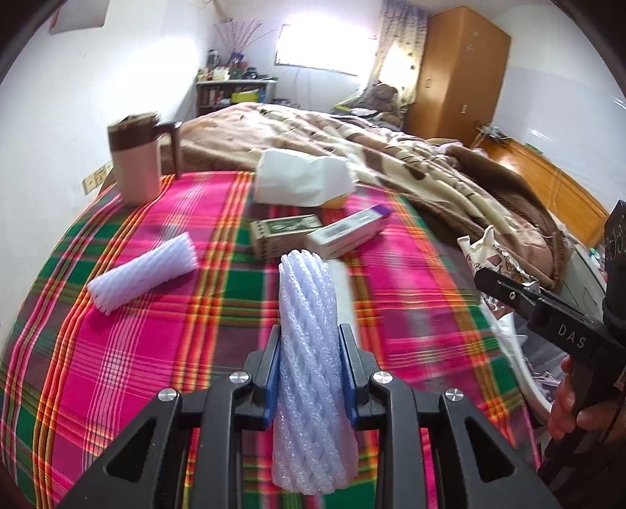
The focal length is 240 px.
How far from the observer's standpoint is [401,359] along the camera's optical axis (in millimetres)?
185

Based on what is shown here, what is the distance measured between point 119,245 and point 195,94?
2283 mm

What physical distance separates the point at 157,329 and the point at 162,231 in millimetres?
137

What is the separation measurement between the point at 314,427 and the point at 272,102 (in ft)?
8.688

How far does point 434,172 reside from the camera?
2.248ft

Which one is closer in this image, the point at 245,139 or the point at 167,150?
the point at 167,150

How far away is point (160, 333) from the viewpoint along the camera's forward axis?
165 millimetres

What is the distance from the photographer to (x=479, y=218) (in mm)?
572

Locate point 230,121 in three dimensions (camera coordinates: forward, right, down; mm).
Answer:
(787, -313, -588)

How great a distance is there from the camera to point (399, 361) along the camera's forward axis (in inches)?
7.23

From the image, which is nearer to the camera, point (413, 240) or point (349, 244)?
point (349, 244)

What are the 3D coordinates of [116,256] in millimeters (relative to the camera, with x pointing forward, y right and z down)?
(209, -220, -16)

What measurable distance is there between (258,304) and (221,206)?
6.66 inches

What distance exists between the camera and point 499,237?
1.881 feet

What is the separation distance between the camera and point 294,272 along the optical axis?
0.117 metres

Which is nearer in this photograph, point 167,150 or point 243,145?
point 167,150

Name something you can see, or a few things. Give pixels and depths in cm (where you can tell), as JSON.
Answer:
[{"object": "plaid cloth", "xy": [137, 352], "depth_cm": 14.8}, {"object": "foam net sleeve", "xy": [309, 352]}]

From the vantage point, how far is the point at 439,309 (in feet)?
0.761
